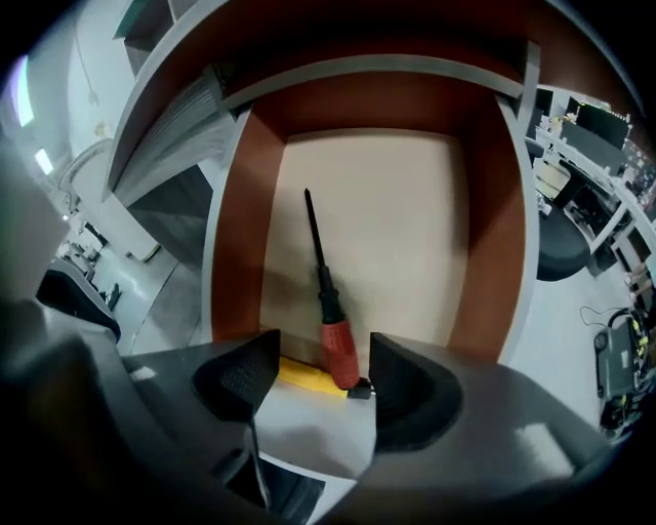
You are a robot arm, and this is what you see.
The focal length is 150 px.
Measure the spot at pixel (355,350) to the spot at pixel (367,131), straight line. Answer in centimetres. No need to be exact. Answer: Roughly 19 cm
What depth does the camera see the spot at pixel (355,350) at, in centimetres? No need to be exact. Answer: Roughly 11 cm
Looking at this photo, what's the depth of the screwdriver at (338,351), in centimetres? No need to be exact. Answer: Roughly 11 cm
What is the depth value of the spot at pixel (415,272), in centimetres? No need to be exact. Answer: Roughly 11 cm
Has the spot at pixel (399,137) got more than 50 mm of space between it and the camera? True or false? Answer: True
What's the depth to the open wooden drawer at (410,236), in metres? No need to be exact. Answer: Roughly 0.11 m
